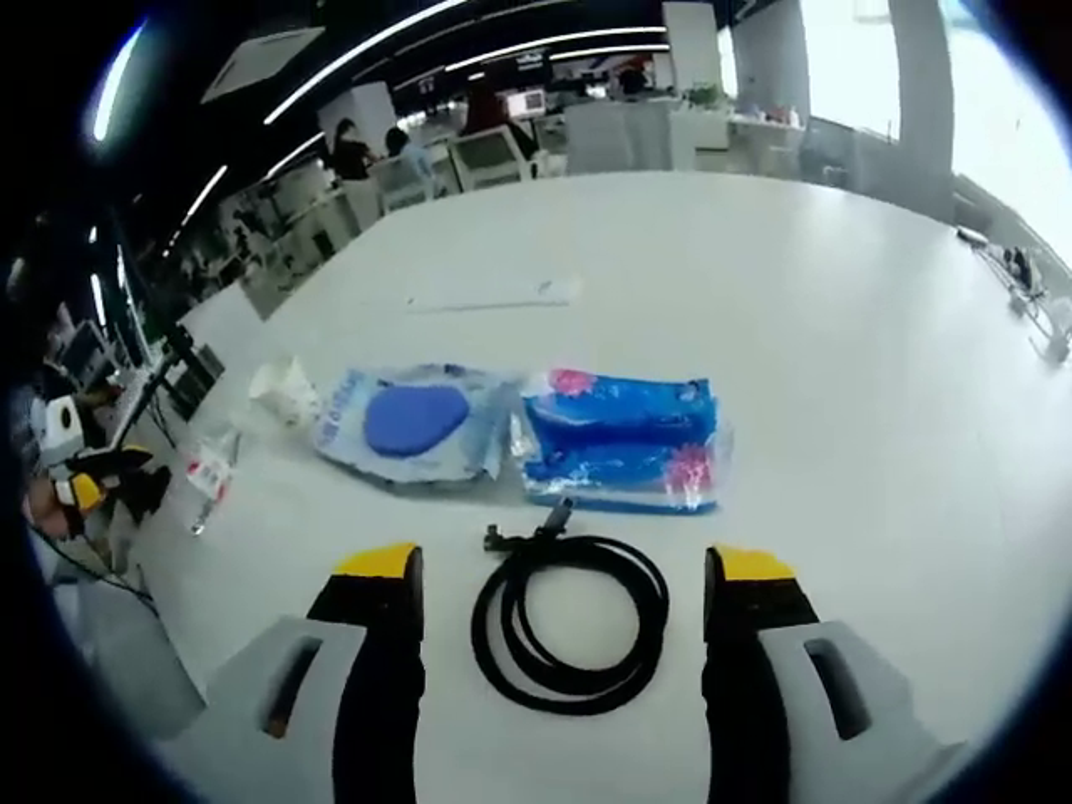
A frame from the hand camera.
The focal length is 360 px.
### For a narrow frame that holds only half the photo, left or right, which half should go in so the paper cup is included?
left

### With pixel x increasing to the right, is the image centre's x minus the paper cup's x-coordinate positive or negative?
positive

